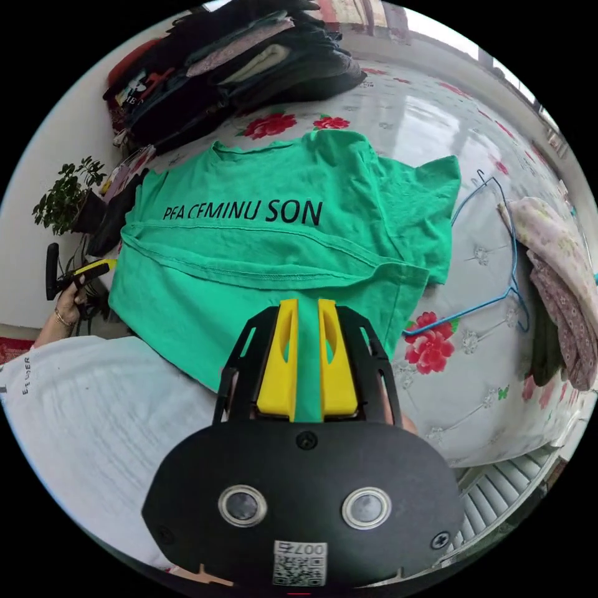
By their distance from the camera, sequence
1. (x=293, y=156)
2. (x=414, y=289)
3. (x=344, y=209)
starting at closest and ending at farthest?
(x=414, y=289) < (x=344, y=209) < (x=293, y=156)

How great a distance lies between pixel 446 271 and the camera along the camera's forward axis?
0.174 m

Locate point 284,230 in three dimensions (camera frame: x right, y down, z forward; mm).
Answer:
(-20, -105, 236)

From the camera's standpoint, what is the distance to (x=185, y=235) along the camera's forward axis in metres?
0.289

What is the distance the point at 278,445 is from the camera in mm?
43

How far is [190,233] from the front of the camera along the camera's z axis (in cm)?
28.7

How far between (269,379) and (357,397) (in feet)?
0.120

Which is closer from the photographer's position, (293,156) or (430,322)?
(430,322)

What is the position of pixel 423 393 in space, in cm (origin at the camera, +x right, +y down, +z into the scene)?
(16.9, 12.0, 18.3)

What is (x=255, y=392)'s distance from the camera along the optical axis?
6.4 centimetres

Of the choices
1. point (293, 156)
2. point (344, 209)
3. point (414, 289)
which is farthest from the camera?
point (293, 156)

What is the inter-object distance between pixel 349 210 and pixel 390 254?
0.087 m

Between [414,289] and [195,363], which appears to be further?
[195,363]

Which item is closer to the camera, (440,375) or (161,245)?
(440,375)

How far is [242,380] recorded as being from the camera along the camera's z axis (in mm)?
68

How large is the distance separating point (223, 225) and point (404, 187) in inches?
12.17

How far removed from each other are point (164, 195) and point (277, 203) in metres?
0.337

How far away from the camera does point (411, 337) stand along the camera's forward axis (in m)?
0.197

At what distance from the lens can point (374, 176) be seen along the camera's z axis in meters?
0.220

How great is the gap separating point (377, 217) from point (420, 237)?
0.215 feet

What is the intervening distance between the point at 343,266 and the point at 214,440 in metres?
0.215

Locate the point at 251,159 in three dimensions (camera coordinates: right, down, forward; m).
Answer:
(-0.098, -0.302, 0.284)

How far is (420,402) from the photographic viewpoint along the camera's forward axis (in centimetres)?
18.2
